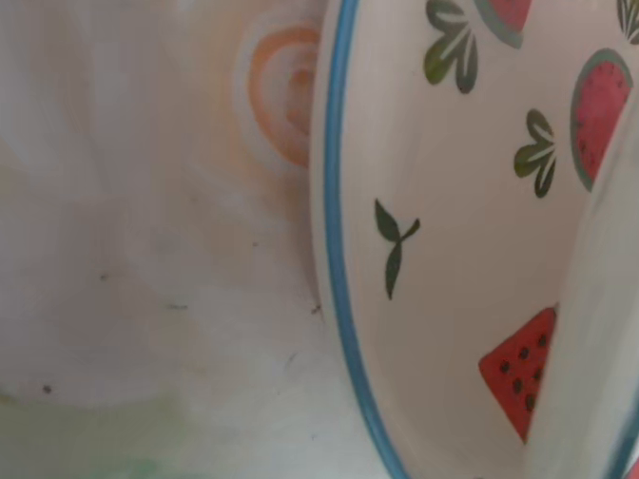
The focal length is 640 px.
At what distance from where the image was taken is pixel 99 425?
11.5cm

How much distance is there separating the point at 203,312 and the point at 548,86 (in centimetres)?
9.8

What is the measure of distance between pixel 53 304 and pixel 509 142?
0.10 m

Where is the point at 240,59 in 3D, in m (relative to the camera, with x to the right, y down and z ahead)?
(-0.012, -0.029, 0.118)

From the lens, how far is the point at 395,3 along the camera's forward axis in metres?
0.13

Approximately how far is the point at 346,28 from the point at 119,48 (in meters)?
0.04

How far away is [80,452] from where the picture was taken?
11.4 cm

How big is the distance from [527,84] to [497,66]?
1.2 centimetres

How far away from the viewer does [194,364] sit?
0.12 metres

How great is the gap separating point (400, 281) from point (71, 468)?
5.9 cm

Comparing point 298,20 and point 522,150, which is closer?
point 298,20

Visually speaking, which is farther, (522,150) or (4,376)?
(522,150)

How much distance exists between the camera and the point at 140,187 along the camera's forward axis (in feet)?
0.37

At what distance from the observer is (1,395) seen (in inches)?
4.22

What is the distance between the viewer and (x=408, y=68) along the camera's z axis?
0.427ft

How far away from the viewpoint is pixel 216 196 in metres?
0.12

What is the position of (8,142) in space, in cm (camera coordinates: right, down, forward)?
(-3.9, -1.3, 10.3)

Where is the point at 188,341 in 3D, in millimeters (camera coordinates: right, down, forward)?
(-19, 15, 121)

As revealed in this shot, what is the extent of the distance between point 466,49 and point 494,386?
0.08 metres

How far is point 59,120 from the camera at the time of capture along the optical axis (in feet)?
0.34

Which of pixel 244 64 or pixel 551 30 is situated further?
pixel 551 30
